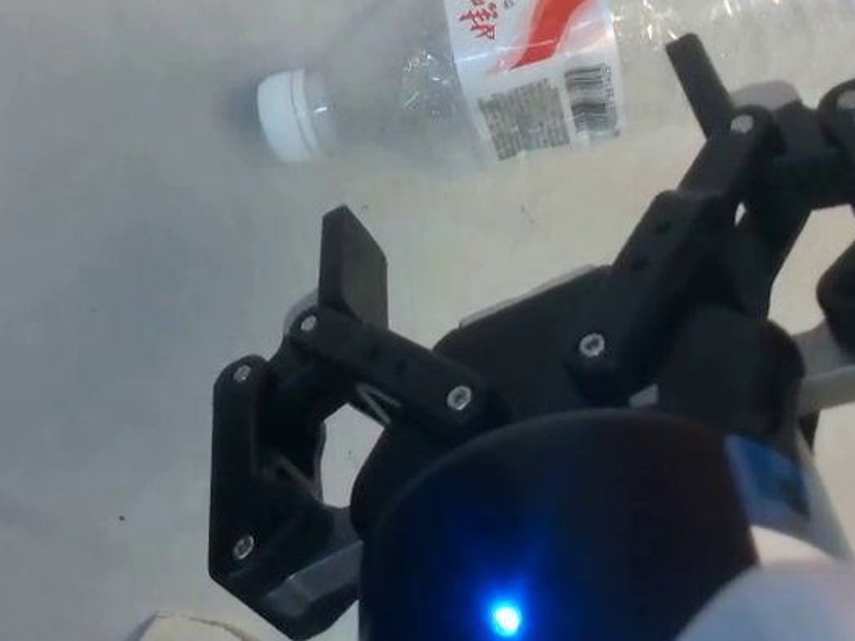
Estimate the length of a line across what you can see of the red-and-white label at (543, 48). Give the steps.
True size ≈ 4.8 cm
Endpoints: (457, 68), (614, 33)
Size in the image = √((614 − 457)² + (68 − 33)²) = 161 px
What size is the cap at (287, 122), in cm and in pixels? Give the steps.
True size ≈ 3.1 cm
Endpoints: (277, 73), (296, 161)
Size in the image = √((296 − 277)² + (161 − 73)²) = 90 px
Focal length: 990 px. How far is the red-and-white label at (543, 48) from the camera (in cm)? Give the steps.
Depth = focal length × true size / size in the image = 990 × 4.8 / 161 = 29.5 cm
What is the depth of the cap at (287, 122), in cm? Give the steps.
Depth = focal length × true size / size in the image = 990 × 3.1 / 90 = 34.1 cm
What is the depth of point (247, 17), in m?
0.359
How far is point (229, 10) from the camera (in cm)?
35.7
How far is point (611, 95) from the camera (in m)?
0.311
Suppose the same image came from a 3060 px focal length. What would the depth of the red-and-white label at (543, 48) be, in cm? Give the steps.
Depth = focal length × true size / size in the image = 3060 × 4.8 / 161 = 91.2 cm
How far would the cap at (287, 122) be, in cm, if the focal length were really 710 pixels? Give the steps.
Depth = focal length × true size / size in the image = 710 × 3.1 / 90 = 24.5 cm
